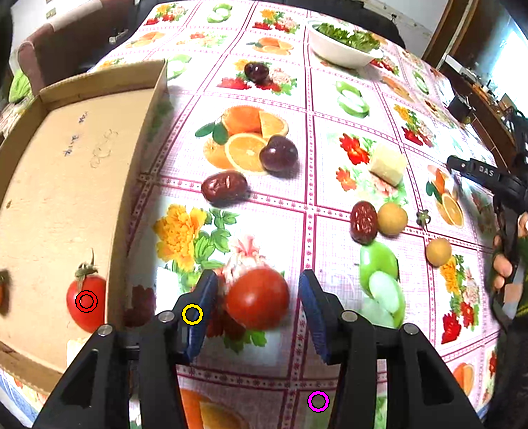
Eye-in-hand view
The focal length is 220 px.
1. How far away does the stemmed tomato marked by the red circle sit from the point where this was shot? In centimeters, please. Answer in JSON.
{"answer_cm": 7.5}
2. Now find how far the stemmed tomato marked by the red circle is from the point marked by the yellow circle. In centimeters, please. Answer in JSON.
{"answer_cm": 6.0}
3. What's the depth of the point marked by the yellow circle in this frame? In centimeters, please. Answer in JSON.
{"answer_cm": 7.8}
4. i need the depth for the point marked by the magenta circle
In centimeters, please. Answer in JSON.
{"answer_cm": 9.5}
